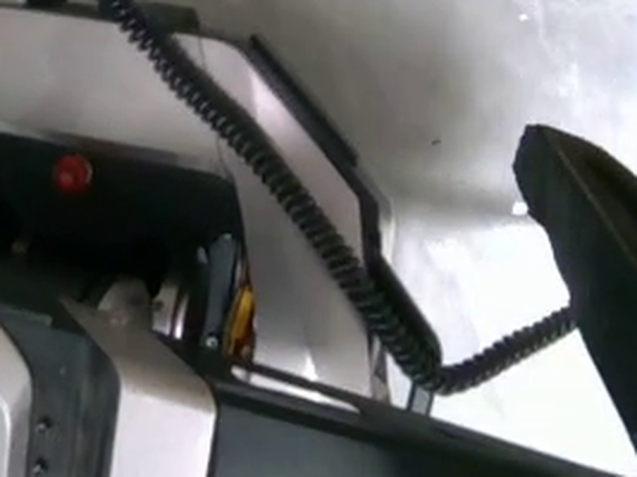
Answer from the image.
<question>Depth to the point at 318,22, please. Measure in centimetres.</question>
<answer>Approximately 77.6 centimetres.</answer>
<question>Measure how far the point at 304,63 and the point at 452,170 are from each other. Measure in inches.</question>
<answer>Approximately 7.0 inches.</answer>
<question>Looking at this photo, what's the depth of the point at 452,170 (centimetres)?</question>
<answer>Approximately 79.1 centimetres.</answer>
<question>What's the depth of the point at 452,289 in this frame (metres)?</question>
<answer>Approximately 0.811 metres.</answer>
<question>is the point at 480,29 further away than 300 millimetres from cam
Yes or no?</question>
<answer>Yes.</answer>
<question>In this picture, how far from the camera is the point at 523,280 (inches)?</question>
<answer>Approximately 31.4 inches.</answer>
